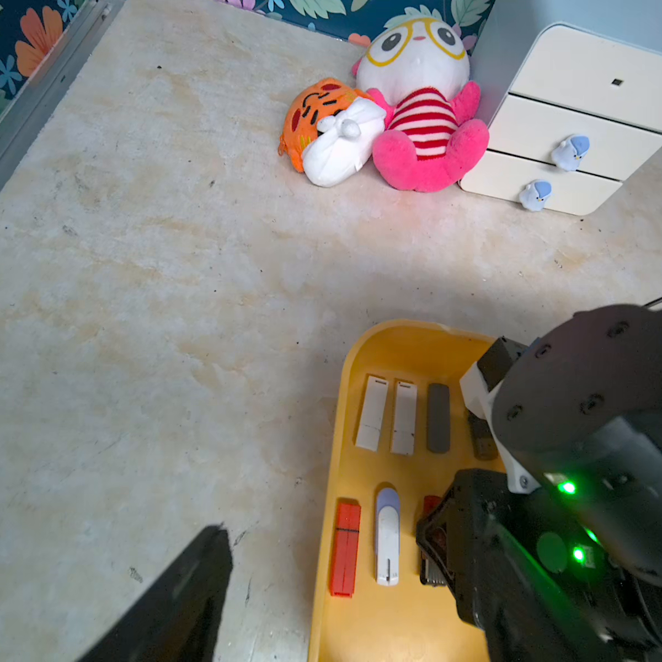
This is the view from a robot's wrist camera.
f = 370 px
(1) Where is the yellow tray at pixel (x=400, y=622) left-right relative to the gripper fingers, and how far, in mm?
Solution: right: 27
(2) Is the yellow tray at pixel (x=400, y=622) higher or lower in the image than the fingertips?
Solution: lower
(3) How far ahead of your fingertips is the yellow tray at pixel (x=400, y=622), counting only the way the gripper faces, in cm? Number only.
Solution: 8.3
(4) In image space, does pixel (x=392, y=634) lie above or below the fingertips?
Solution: below
